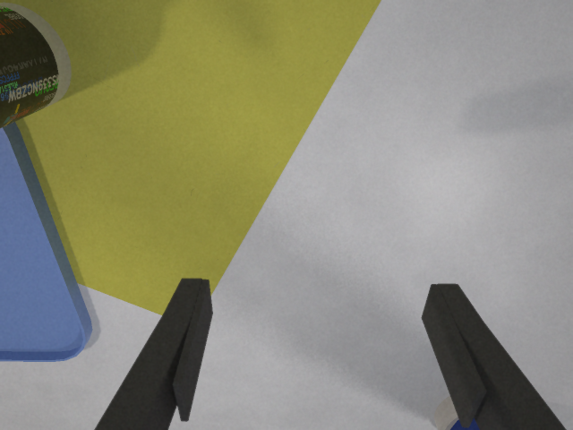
- How much farther off is pixel 318,251 than pixel 64,124?
a: 29 mm
b: 46 mm
c: 18 mm
d: 12 mm
- b
- How much farther off is pixel 187,223 than pixel 92,21?
a: 68 mm
b: 33 mm
- a
- I want to know how far pixel 373,140 is from the camera.
a: 258 mm
b: 163 mm
- a
- What's the straight distance from pixel 64,124 over to pixel 187,223?
a: 173 mm
b: 105 mm
c: 285 mm
- b
- How far does the camera sit from pixel 451,53?
a: 122 mm
b: 230 mm
- b
